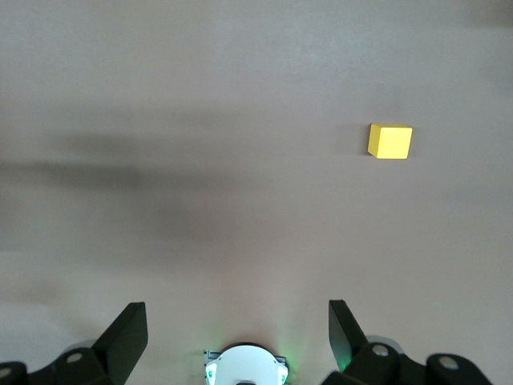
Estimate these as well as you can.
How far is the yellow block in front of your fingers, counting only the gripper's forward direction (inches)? 13.3
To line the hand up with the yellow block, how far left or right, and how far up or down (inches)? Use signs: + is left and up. -8.7, 4.1
